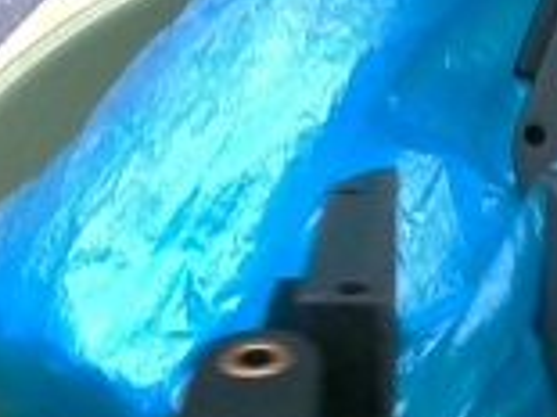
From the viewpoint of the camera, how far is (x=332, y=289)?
2.93 inches

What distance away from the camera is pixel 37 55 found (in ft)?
0.609

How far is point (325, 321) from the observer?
7.3cm

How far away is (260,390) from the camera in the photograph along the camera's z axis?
6.7cm

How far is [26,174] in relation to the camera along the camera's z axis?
18.6 centimetres

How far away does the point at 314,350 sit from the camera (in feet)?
0.233

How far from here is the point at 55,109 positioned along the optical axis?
0.622 feet
